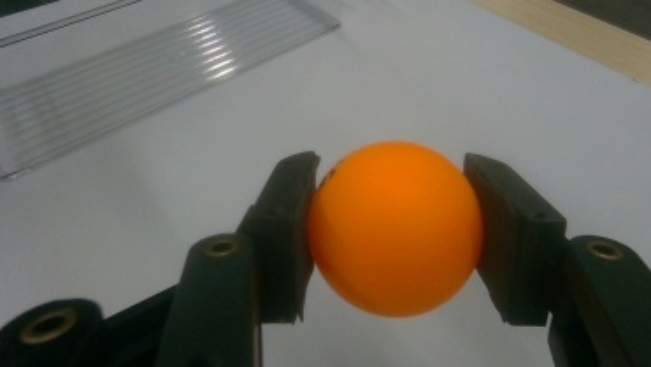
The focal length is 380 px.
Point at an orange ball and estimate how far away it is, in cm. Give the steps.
Position in the image: (393, 215)
Endpoints: (309, 229), (481, 229)
Size in pixels = 481 − 309 = 172 px
Real size ≈ 3.6 cm
Distance from the camera = focal length × real size / size in pixels = 380 × 3.6 / 172 = 8.0 cm
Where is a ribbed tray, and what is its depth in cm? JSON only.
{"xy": [48, 115], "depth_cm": 24.9}
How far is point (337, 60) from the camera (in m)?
0.283
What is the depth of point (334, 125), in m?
0.241
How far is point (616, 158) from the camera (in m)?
0.221
